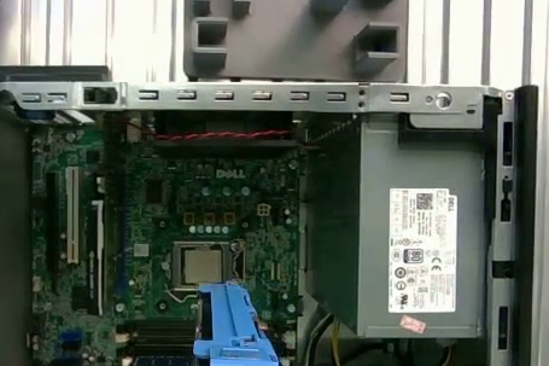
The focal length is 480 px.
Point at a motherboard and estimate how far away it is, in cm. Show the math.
Pixel: (138, 225)
Edge pixels: (33, 258), (299, 265)
Apparent size = √((299 - 33)² + (265 - 258)²) = 266 px
True size ≈ 24.2 cm
Distance = focal length × true size / apparent size = 480 × 24.2 / 266 = 43.7 cm
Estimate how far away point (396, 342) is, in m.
0.45
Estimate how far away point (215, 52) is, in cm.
40.3
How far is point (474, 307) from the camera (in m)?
0.30
